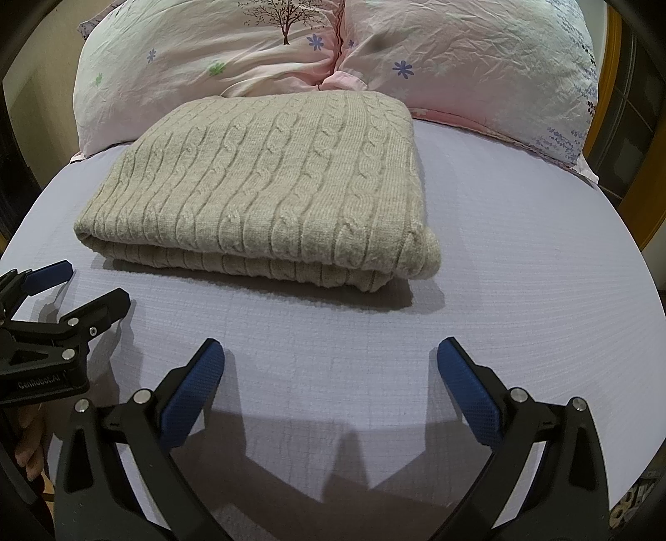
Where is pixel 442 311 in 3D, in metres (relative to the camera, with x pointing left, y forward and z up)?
(-0.070, 0.142, -0.020)

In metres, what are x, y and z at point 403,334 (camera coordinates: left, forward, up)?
(-0.043, 0.135, -0.031)

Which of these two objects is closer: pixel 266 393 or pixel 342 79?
pixel 266 393

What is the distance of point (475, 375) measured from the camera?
0.082 metres

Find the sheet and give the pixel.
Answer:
(520, 250)

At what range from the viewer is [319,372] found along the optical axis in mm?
125

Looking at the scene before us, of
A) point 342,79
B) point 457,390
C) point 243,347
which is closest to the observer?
point 457,390

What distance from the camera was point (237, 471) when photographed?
9.6cm

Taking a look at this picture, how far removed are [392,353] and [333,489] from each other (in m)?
0.078

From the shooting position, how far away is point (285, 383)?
0.121 metres

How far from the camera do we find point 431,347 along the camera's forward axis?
0.130 meters

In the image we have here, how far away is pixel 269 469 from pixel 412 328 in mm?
107

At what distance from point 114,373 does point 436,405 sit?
19.7 centimetres

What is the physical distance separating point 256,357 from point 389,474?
0.092 meters

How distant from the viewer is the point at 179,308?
143 millimetres

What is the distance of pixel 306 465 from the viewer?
9.9 centimetres

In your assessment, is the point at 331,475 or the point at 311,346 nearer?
the point at 331,475

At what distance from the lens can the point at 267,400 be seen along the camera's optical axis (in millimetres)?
117
